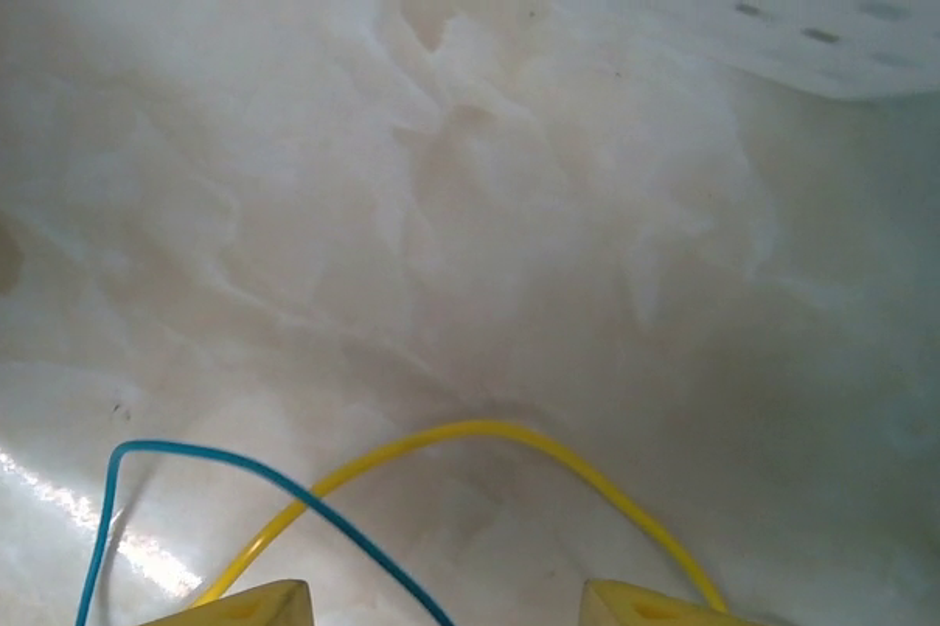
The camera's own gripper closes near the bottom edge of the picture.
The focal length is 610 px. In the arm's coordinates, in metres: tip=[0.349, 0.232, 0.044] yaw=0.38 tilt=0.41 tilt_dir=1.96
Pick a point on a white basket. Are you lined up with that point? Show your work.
White basket: at (827, 47)
Where the gripper would land: (446, 544)
Gap right in the picture ≈ 0.076 m
Gap up in the picture ≈ 0.100 m
Picture right, in the arm's axes = (cos(yaw), sin(yaw)) = (cos(0.38), sin(0.38)) = (0.929, 0.371)
Picture up, in the arm's axes = (-sin(yaw), cos(yaw)) = (-0.371, 0.929)
Move = gap right × picture right + gap up × picture up = 0.076 × (0.929, 0.371) + 0.100 × (-0.371, 0.929) = (0.034, 0.121) m
Target = tip + move = (0.349, 0.232) + (0.034, 0.121) = (0.383, 0.353) m
Distance to move = √(0.034² + 0.121²) = 0.126 m
Lined up (within 0.02 m)? 0.126 ≥ 0.02, so no
